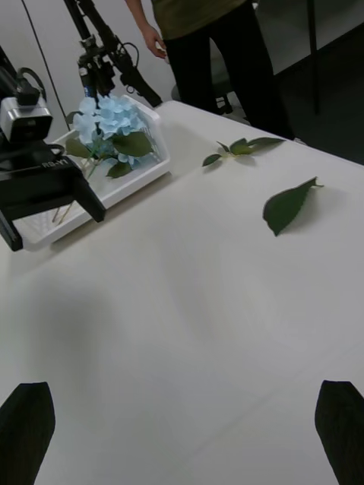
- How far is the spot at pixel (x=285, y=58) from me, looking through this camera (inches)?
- Around 97.8 inches
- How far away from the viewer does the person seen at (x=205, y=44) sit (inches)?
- Around 48.2 inches
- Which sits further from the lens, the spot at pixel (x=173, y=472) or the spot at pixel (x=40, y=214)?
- The spot at pixel (x=40, y=214)
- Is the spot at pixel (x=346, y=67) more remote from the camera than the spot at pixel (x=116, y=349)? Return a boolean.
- True
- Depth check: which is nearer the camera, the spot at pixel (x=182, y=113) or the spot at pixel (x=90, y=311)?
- The spot at pixel (x=90, y=311)
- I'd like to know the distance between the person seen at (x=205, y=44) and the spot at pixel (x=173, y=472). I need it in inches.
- Around 55.2 inches
